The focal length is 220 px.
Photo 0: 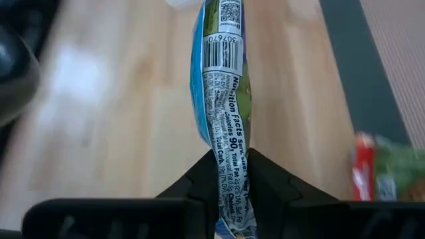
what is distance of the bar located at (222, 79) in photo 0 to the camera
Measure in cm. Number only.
8.9

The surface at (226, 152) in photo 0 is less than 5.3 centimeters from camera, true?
No

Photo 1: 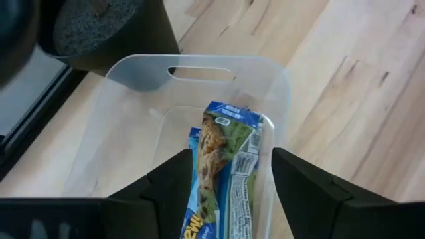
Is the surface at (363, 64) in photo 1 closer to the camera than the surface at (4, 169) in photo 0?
Yes

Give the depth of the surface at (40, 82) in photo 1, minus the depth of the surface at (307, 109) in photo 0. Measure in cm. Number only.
14.5

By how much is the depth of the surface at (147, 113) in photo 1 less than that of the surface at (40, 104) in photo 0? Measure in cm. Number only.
5.7

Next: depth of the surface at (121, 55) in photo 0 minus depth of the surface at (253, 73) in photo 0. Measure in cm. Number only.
8.9

